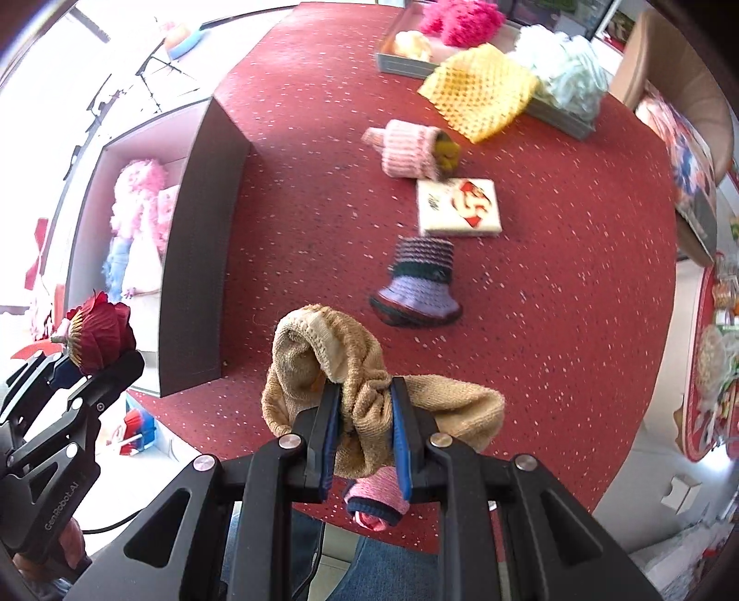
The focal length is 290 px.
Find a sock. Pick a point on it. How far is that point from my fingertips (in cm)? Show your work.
Where the fingertips would meet: pixel (364, 394), depth: about 12.9 cm
Sock: pixel (416, 297), depth: about 20.8 cm
Forward = object depth - fingertip depth = 20.8 - 12.9 = 7.9 cm
Right of the fingertips: about 3.9 cm
Down from the fingertips: about -5.0 cm
Distance = sqrt(forward^2 + right^2 + down^2) = sqrt(7.9^2 + 3.9^2 + (-5.0)^2) = 10.1 cm
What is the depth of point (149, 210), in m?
0.223
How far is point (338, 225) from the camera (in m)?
0.264
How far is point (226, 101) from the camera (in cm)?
28.6
